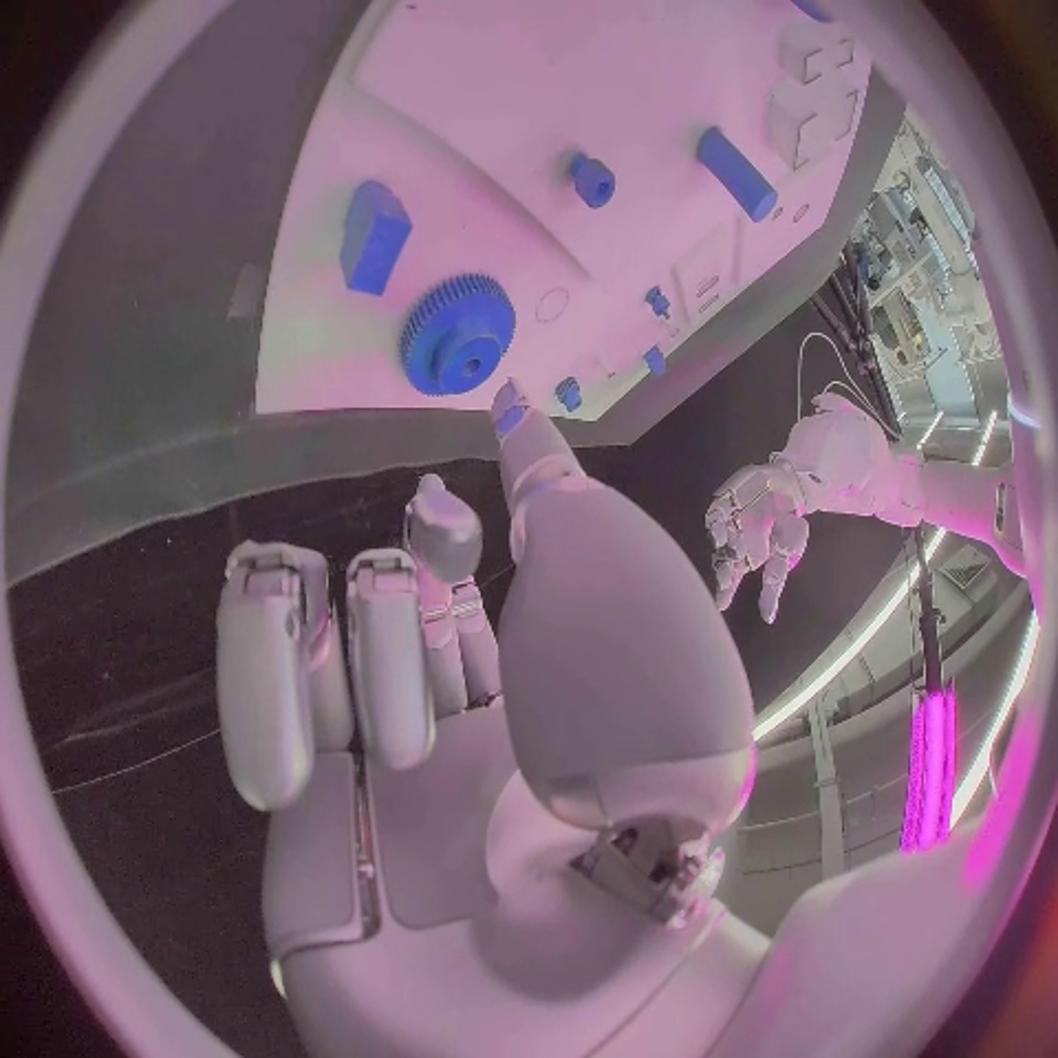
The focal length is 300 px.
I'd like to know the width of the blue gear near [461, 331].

Best guess: 5.8 cm.

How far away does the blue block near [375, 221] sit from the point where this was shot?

That's 5.6 cm.

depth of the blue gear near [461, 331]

It's 12.3 cm away.

